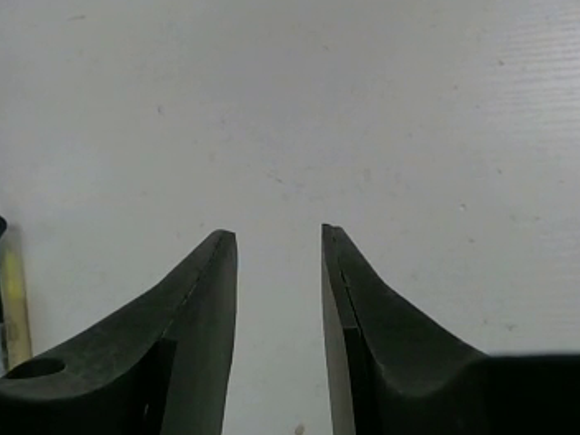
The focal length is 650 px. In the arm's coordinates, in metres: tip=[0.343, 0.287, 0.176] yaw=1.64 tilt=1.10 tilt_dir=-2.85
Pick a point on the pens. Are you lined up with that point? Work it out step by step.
Pens: pixel (14, 310)
Where the gripper would land, going straight down: (428, 257)
Gap right in the image ≈ -0.231 m
Gap up in the image ≈ -0.024 m
Image right, in the arm's axes = (cos(yaw), sin(yaw)) = (cos(1.64), sin(1.64)) = (-0.069, 0.998)
Image up, in the arm's axes = (-sin(yaw), cos(yaw)) = (-0.998, -0.069)
Move = gap right * image right + gap up * image up = -0.231 * (-0.069, 0.998) + (-0.024) * (-0.998, -0.069) = (0.040, -0.229) m
Target = tip + move = (0.343, 0.287) + (0.040, -0.229) = (0.383, 0.058) m
Distance to move = sqrt(0.040^2 + (-0.229)^2) = 0.232 m
Lined up (within 0.02 m)? 0.232 >= 0.02, so no
